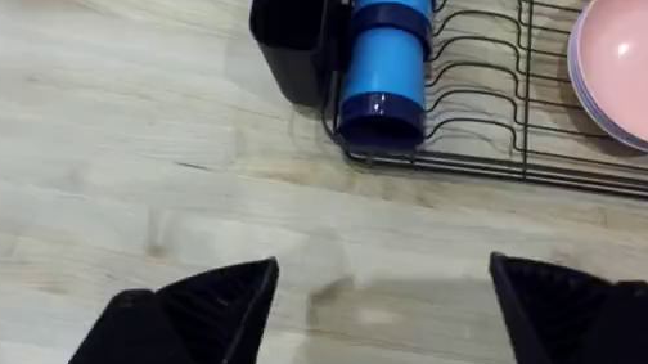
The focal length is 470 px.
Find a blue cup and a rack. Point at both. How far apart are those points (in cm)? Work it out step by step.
Blue cup: at (385, 93), depth ≈ 37.2 cm
Rack: at (513, 131), depth ≈ 47.6 cm
Offset across the image ≈ 13.2 cm
Depth offset = 47.6 - 37.2 = 10.4 cm
Straight-line distance = √(offset across the image² + depth offset²) = √(13.2² + 10.4²) = 16.8 cm
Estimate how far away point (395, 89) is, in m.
0.38
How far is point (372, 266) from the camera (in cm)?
44.3
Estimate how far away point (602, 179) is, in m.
0.47
